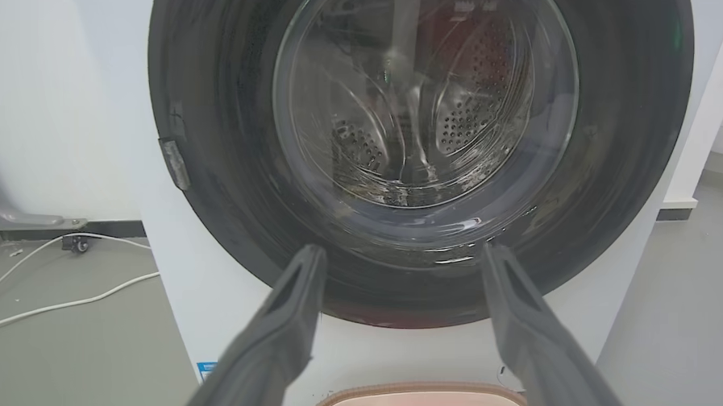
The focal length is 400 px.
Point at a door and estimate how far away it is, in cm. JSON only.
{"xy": [231, 151], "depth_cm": 37.4}
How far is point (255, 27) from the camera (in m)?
0.336
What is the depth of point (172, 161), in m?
0.353
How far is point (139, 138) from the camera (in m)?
0.370
